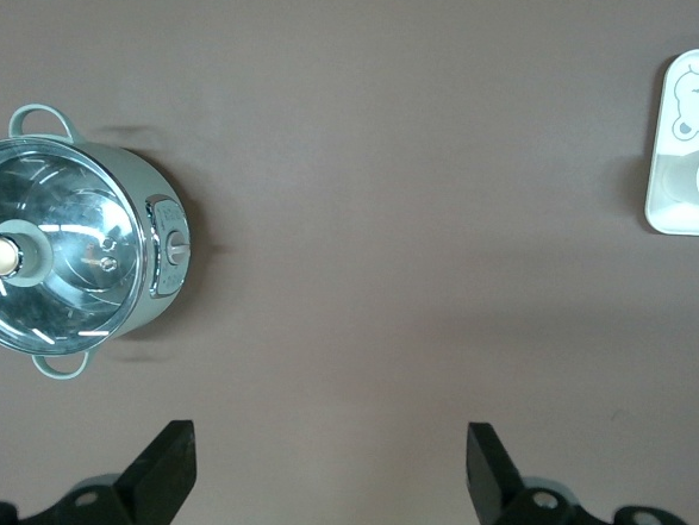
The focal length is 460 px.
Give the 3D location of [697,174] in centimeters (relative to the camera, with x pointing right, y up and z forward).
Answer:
(37.6, 9.5, 48.9)

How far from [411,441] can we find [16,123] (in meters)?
0.62

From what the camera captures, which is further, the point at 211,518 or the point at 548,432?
the point at 211,518

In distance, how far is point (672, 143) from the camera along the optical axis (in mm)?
566

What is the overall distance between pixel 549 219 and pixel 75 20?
2.177 feet

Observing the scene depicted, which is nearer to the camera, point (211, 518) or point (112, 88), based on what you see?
point (112, 88)

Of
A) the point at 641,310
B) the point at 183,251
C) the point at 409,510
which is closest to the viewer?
the point at 183,251

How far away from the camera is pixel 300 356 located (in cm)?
64.5

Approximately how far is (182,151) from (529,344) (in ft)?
1.75

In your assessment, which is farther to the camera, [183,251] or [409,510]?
[409,510]

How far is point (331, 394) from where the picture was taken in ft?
2.13

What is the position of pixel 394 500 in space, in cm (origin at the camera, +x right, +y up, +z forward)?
(6.6, -35.0, 66.5)

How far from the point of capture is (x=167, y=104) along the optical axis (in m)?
0.61

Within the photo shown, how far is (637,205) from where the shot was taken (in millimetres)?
583

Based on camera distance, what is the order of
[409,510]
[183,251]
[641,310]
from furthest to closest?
[409,510] > [641,310] > [183,251]

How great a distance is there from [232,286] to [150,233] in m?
0.15

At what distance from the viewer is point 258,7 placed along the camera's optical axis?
0.58m

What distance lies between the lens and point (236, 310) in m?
0.64

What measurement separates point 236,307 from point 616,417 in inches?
21.60

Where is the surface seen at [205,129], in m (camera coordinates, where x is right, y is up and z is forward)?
(-0.189, 0.174, 0.611)

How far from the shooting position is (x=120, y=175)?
1.678 feet

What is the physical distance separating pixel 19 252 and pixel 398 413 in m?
0.49

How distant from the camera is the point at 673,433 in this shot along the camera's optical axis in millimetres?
620
